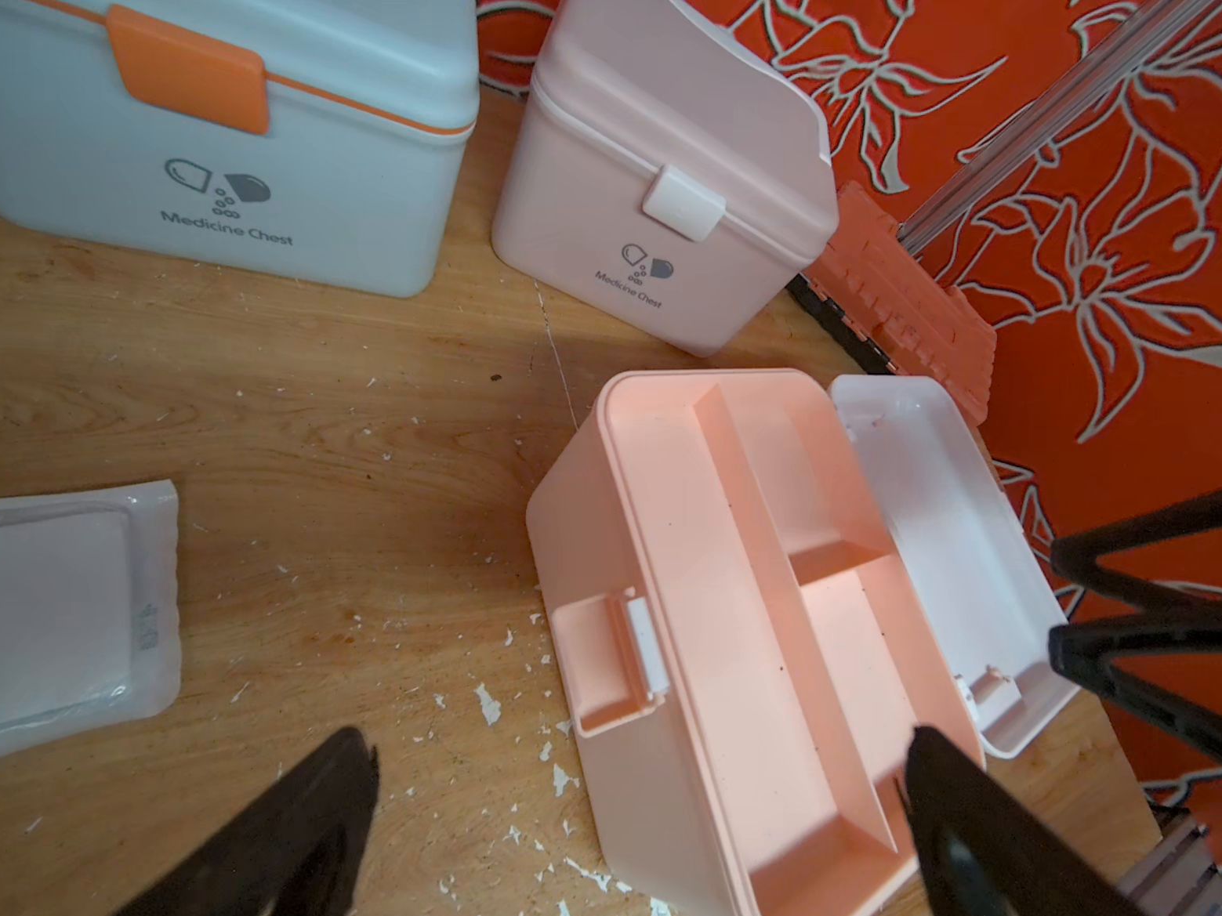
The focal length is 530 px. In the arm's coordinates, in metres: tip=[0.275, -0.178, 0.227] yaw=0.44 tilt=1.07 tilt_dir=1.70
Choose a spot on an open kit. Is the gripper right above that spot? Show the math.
Open kit: at (736, 611)
Spot straight below the gripper: (435, 770)
Offset right in the image ≈ 0.108 m
Offset up in the image ≈ 0.061 m
Image right, in the arm's axes = (cos(yaw), sin(yaw)) = (cos(0.44), sin(0.44)) = (0.905, 0.426)
Image up, in the arm's axes = (-sin(yaw), cos(yaw)) = (-0.426, 0.905)
Move = offset right × image right + offset up × image up = 0.108 × (0.905, 0.426) + 0.061 × (-0.426, 0.905) = (0.072, 0.101) m
Goal = tip + move = (0.275, -0.178) + (0.072, 0.101) = (0.347, -0.077) m
Length of the move = √(0.072² + 0.101²) = 0.124 m
Lined up (within 0.02 m)? 0.124 ≥ 0.02, so no
